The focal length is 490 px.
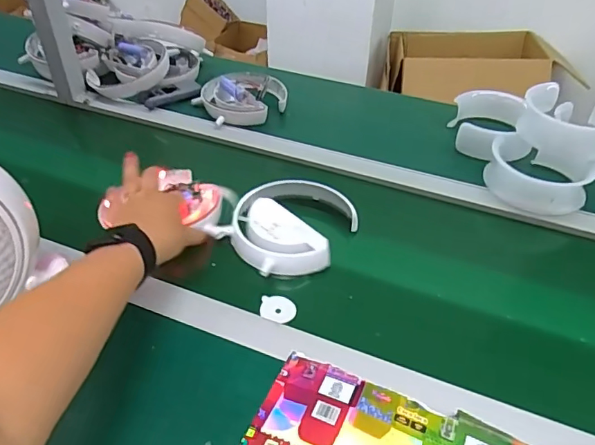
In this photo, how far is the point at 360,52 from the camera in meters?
1.789

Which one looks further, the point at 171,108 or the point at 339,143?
the point at 339,143

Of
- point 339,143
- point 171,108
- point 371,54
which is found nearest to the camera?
point 171,108

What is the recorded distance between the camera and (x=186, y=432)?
17.24 inches

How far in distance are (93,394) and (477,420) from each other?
1.197 feet

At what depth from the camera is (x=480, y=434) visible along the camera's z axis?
434 mm

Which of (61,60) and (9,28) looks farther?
(9,28)

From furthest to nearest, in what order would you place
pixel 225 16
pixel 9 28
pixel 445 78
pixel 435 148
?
pixel 225 16 > pixel 445 78 > pixel 9 28 > pixel 435 148

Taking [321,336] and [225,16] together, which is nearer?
[321,336]

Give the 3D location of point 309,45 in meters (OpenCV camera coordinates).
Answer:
(0.046, -0.671, 1.852)

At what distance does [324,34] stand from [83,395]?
5.339 feet

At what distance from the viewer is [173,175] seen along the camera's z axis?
707 mm

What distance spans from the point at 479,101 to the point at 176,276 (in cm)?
55.9

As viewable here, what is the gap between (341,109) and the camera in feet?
3.450

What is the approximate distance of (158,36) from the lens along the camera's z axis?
91.9 centimetres

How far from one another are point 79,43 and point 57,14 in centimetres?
10.1

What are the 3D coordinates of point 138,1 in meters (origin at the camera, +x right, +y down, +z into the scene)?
(-0.720, -0.998, 2.214)

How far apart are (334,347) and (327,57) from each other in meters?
1.533

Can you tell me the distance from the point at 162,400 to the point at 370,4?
62.61 inches

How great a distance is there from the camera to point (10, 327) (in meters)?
0.320

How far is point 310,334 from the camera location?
1.726 feet

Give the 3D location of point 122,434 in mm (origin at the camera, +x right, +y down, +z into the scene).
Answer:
(-159, 193, 447)

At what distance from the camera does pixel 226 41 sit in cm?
217.2
